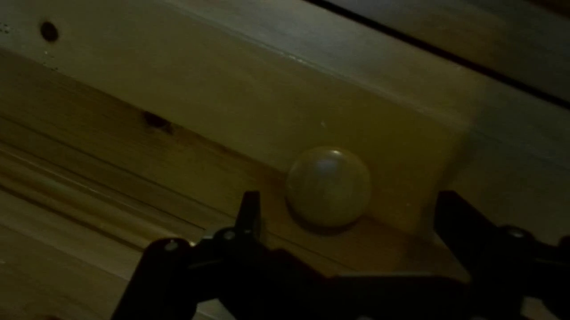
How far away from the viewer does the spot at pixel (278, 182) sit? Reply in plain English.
Looking through the camera, the spot at pixel (278, 182) is about 181 mm away.

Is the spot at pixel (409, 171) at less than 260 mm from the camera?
yes

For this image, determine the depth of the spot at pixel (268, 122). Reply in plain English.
The spot at pixel (268, 122) has a depth from the camera of 171 mm.

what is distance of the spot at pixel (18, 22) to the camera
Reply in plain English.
From the look of it, the spot at pixel (18, 22) is 177 mm from the camera.

